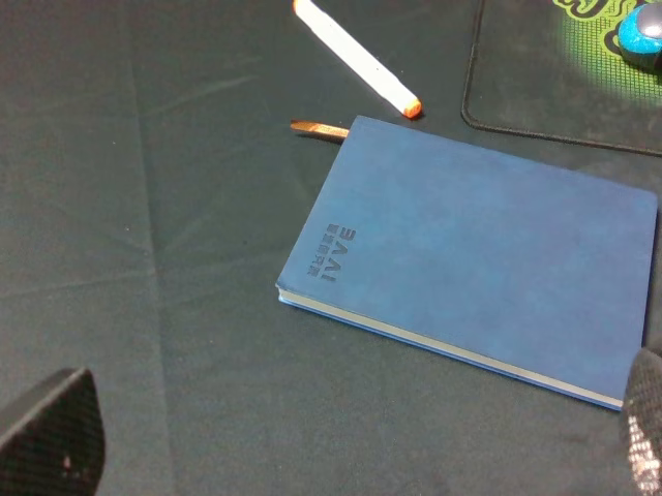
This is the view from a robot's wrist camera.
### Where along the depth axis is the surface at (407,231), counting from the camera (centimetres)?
39.2 centimetres

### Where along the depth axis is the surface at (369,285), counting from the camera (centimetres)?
37.1 centimetres

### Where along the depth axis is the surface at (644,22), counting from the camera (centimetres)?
47.0 centimetres

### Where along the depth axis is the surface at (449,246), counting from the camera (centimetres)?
38.6 centimetres

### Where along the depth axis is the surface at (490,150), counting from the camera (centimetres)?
43.1 centimetres

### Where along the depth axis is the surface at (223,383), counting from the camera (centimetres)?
36.2 centimetres

